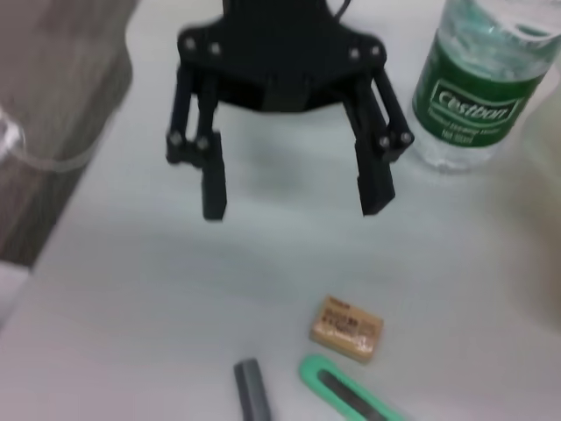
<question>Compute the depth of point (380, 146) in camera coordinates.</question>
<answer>roughly 0.204 m</answer>
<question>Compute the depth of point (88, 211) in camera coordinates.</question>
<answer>roughly 0.300 m</answer>
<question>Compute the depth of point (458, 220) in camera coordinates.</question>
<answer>roughly 0.308 m</answer>
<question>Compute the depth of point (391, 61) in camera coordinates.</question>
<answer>roughly 0.374 m</answer>
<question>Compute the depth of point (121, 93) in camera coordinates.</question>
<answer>roughly 1.308 m</answer>
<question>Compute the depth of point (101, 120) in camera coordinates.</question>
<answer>roughly 1.263 m</answer>
